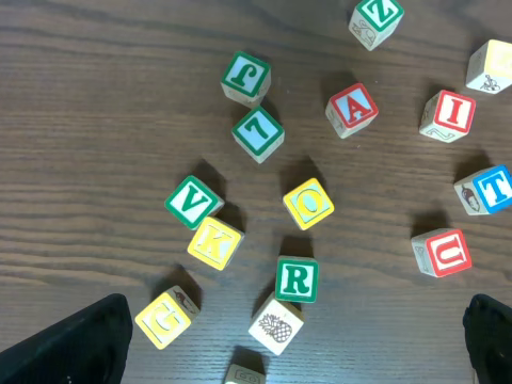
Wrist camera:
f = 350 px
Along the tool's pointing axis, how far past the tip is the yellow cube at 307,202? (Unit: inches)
6.3 in.
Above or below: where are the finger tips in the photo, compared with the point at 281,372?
Above.
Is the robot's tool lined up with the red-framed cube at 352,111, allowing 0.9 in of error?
No.
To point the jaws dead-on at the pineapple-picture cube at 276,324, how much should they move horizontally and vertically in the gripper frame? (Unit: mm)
12 mm left, 123 mm down.
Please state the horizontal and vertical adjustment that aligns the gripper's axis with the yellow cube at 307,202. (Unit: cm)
1.0 cm right, 4.8 cm down.
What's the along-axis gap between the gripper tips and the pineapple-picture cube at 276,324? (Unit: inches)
4.4 in.
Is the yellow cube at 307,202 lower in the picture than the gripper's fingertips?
No.
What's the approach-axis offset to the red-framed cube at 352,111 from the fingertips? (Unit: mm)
198 mm.
